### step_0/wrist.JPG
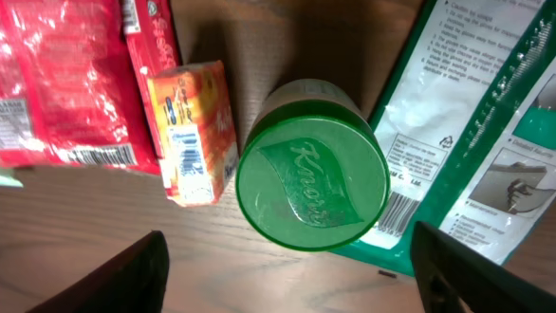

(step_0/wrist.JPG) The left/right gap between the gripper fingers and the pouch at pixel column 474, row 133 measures 12 cm to the right.
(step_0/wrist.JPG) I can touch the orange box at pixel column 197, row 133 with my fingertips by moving 4 cm to the left, 1 cm up and 7 cm forward.
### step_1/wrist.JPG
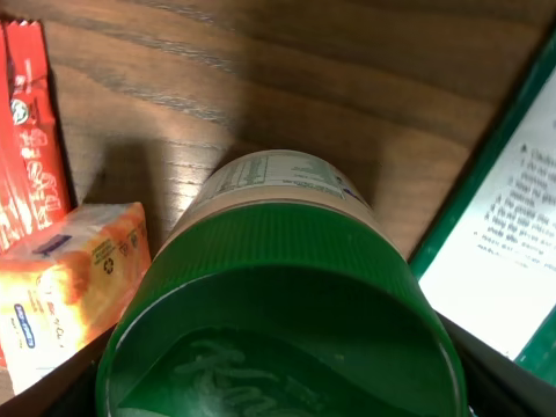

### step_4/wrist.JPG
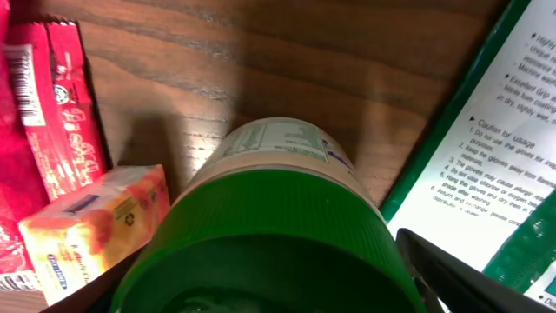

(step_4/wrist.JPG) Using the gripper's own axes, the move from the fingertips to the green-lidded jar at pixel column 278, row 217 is 0 cm to the right, 4 cm up and 3 cm back.
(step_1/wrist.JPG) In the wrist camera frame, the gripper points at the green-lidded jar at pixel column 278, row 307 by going up.
